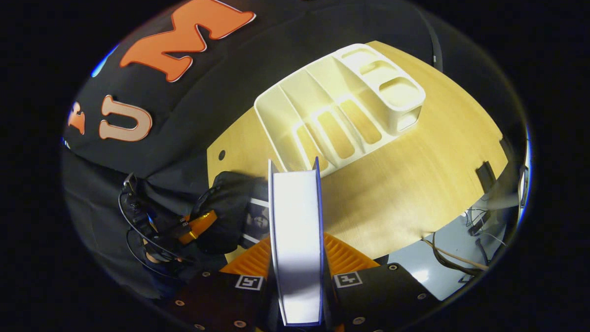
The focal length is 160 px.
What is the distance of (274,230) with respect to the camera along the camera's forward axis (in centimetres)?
9.8

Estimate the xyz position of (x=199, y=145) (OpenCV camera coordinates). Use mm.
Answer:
(-534, -135, 763)

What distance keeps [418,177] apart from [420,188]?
0.099ft

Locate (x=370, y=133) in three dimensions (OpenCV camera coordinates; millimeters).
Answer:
(205, -101, 388)

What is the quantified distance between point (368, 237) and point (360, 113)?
0.39 m

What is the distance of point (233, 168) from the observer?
2.147ft

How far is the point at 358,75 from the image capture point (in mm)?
260

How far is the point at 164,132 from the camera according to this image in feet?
1.72

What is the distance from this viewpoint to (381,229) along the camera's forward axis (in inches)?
12.25

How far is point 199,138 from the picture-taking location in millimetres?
709

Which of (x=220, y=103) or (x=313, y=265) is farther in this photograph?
(x=220, y=103)

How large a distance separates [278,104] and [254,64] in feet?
0.80

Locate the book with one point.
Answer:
[296,234]

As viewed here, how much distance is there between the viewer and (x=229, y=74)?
1.446 feet

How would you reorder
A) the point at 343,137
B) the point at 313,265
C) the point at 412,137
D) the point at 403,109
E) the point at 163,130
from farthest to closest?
the point at 163,130, the point at 343,137, the point at 412,137, the point at 403,109, the point at 313,265

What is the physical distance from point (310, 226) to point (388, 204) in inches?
12.23

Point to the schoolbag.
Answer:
(232,214)

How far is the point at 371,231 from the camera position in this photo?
322 millimetres

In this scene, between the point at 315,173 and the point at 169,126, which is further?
the point at 169,126
